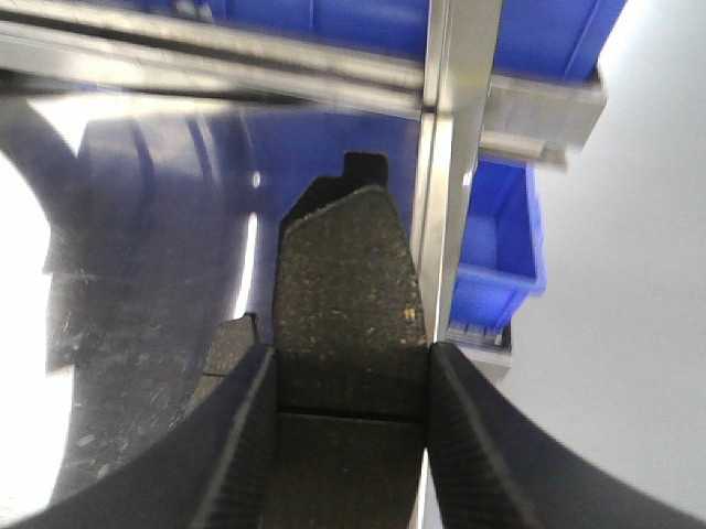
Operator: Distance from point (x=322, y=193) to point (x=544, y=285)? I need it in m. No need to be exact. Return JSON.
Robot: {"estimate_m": 0.85}
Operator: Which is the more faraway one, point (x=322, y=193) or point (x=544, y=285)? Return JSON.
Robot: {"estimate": "point (x=544, y=285)"}
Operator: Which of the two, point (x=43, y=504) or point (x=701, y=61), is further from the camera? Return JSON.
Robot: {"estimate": "point (x=701, y=61)"}
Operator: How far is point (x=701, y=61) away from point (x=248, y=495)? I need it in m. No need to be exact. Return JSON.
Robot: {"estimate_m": 2.63}
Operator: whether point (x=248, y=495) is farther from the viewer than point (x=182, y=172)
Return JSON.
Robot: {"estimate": false}
